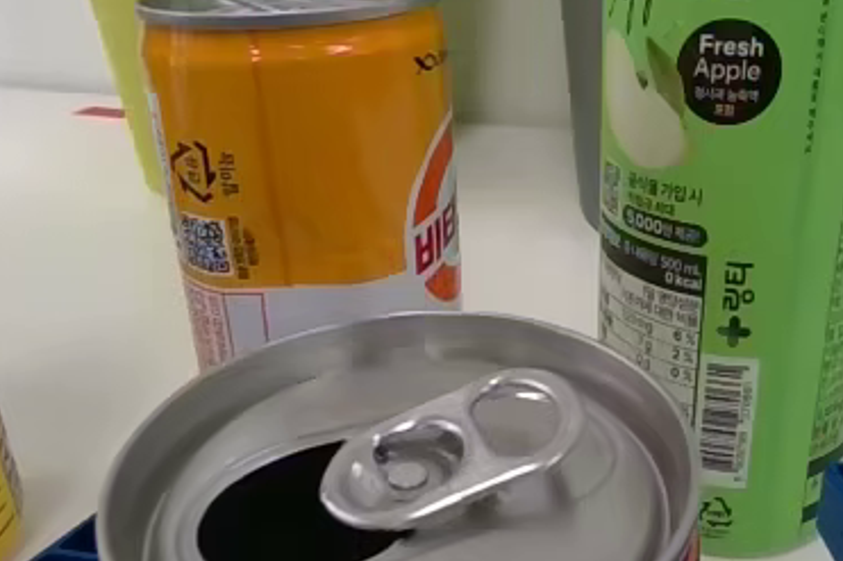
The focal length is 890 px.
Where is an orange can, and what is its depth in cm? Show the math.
Pixel: (305, 151)
Opposite edges: (166, 177), (450, 136)
Size in the image = √((450 - 166)² + (177 - 136)²) = 287 px
Physical size ≈ 4.8 cm
Depth = focal length · physical size / size in the image = 890 · 4.8 / 287 = 14.9 cm
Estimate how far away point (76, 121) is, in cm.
59.0
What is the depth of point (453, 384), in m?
0.095
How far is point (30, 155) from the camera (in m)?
0.525
